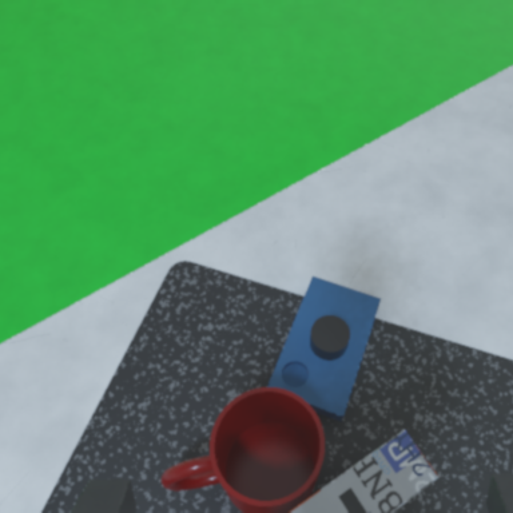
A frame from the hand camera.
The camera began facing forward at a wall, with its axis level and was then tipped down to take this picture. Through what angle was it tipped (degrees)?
59 degrees
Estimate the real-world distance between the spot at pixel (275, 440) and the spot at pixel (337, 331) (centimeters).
10 centimeters
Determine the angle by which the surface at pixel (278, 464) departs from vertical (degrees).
90 degrees
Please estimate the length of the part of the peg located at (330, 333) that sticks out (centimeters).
2 centimeters
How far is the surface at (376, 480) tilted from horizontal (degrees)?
0 degrees
